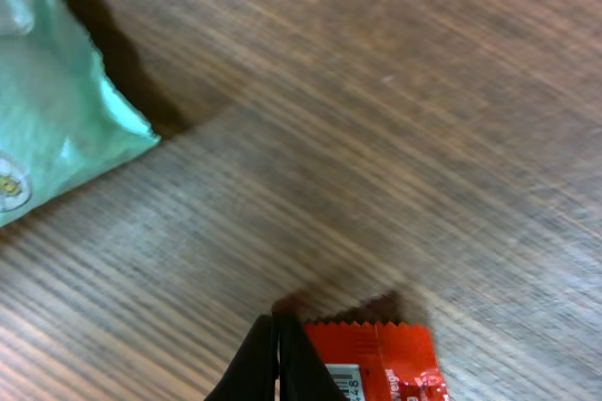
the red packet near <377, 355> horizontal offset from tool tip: 2 centimeters to the right
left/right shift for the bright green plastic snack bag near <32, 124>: 4 centimeters to the left
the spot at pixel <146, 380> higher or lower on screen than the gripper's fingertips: lower
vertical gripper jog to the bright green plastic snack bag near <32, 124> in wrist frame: 6 centimeters up
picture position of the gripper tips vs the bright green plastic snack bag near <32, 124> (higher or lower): lower
